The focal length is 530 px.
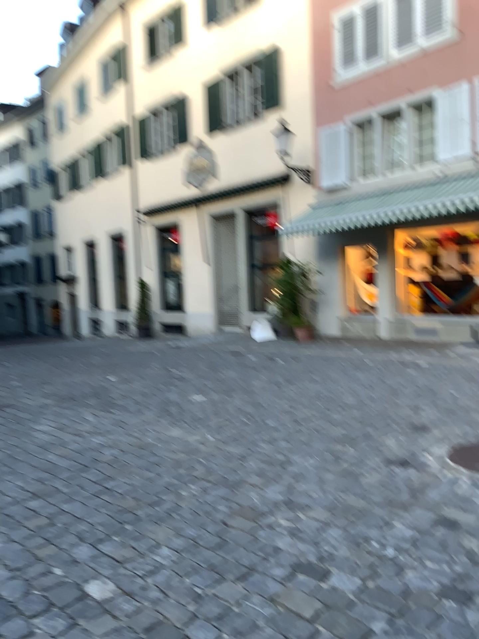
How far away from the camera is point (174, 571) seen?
7.75ft

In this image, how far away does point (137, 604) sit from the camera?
2.14 m

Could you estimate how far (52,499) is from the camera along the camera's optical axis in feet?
10.4

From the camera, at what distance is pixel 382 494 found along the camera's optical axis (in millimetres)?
3203

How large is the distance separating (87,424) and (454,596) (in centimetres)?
355

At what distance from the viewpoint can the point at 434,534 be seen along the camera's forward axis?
270 centimetres

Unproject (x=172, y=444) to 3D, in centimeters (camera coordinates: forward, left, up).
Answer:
(427, 53, -106)

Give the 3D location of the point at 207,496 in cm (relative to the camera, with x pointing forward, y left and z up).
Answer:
(319, 19, -111)

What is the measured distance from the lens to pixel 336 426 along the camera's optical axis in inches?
182

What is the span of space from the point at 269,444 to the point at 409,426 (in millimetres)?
1239

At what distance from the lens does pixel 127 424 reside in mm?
4879

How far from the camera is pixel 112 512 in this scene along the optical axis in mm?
2986

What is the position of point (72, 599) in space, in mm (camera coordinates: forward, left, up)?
(2178, 682, -1176)

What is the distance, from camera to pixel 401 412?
195 inches

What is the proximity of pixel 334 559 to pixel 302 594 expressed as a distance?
0.33 m
